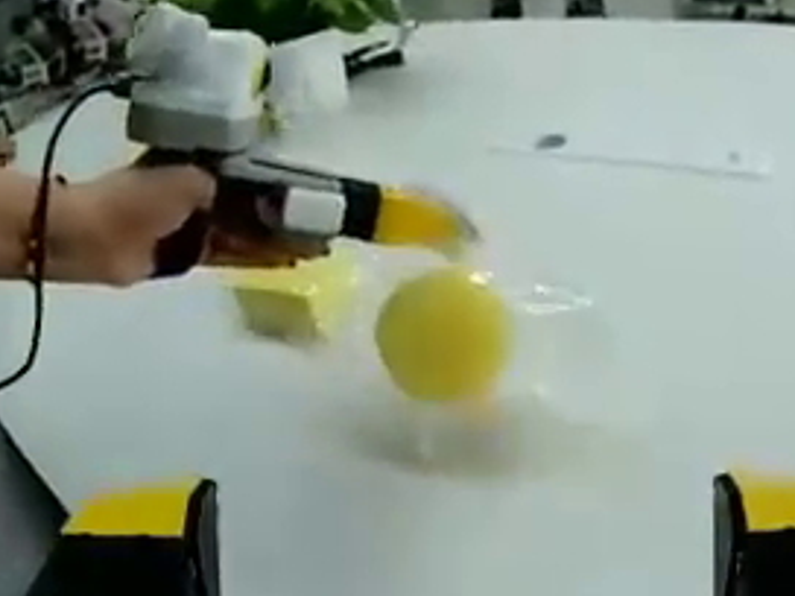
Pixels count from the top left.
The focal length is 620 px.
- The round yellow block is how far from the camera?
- 0.330 meters.
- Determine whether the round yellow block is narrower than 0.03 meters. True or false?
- False.
